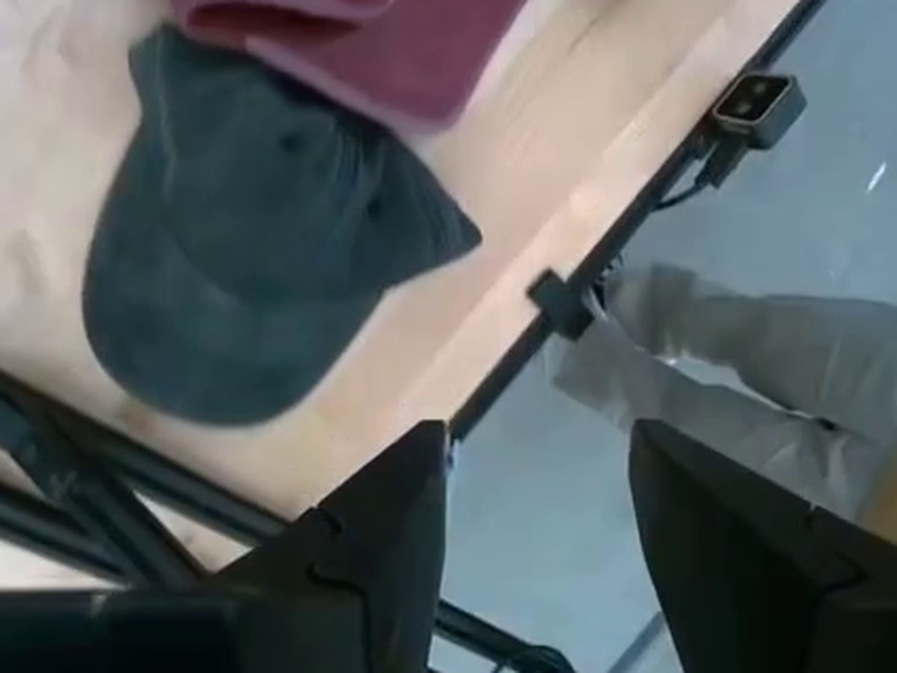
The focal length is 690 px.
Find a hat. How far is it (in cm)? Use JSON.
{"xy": [277, 212], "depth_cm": 32.5}
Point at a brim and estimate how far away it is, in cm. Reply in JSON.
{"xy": [220, 357], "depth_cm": 34.9}
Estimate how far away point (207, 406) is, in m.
0.360
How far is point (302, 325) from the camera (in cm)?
36.6
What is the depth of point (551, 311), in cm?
48.1
